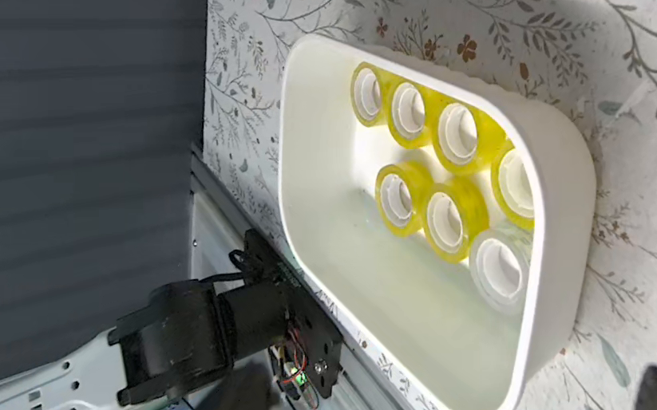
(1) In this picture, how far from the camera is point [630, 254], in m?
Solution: 0.255 metres
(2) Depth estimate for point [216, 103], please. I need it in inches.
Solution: 28.6 inches
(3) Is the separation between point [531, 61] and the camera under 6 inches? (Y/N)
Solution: N
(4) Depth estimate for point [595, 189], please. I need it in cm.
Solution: 26.3 centimetres
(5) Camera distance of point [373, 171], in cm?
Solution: 44.7 centimetres
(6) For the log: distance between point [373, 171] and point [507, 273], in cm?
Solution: 15.5 centimetres
